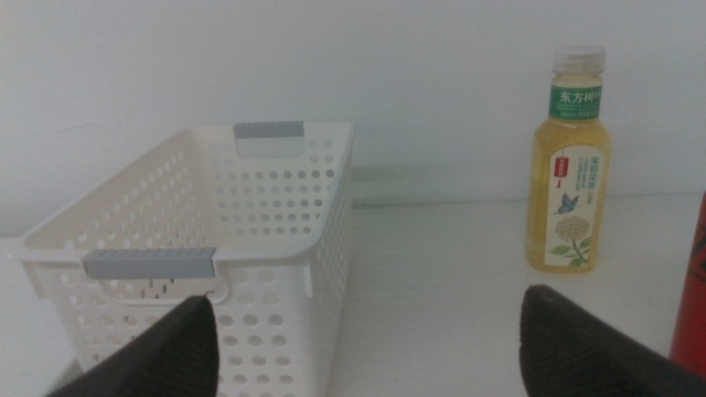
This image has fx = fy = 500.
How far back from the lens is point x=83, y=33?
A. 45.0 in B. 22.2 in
B.
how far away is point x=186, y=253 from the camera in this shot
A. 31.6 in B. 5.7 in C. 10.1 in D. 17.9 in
C.
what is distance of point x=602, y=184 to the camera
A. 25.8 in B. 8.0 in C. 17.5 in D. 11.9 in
C.
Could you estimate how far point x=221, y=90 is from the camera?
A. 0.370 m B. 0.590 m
B.
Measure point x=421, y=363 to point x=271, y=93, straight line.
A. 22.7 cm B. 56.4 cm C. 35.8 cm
C.
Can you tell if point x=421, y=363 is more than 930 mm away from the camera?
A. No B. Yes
A.
